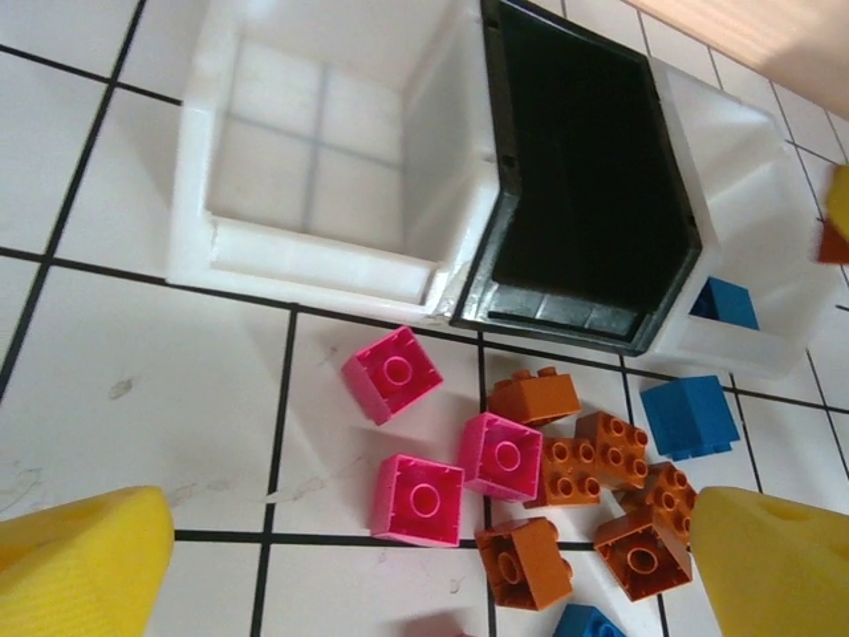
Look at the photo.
Does a push to the right in the image carry the blue brick located at 687,412 away from or toward the pink brick located at 388,374?
[1] toward
[2] away from
[2]
If you guide a person facing the camera toward the blue brick located at 687,412 by clock directions, with 12 straight ahead, is it closer to 9 o'clock or 3 o'clock?
[1] 3 o'clock
[2] 9 o'clock
[2]
If the pink brick located at 388,374 tows the orange brick located at 567,483 behind it, which way is the pair heading in the image, right or left?
[1] right
[2] left
[2]
